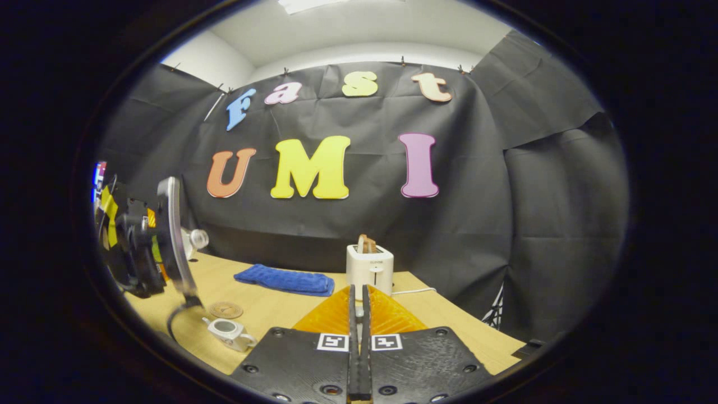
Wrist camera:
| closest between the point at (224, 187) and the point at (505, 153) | the point at (505, 153) |
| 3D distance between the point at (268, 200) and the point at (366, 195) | 42.5 cm |
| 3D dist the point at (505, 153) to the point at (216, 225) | 140.1 cm |
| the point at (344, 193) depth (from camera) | 70.3 cm |
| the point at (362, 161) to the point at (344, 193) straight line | 16.6 cm |
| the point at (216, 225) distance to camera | 69.1 cm |
